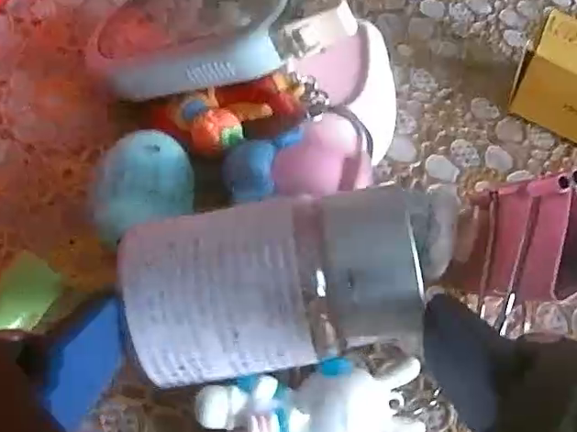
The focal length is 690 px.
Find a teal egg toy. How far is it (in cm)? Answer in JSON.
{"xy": [142, 185], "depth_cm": 18.9}
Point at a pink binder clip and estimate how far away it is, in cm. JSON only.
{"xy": [541, 245], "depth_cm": 15.9}
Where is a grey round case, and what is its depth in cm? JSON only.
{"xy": [193, 43], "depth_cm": 20.1}
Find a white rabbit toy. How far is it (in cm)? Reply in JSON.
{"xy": [312, 424], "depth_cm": 15.7}
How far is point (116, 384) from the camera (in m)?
0.175
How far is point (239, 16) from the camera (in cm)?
20.1
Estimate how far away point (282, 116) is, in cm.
20.2
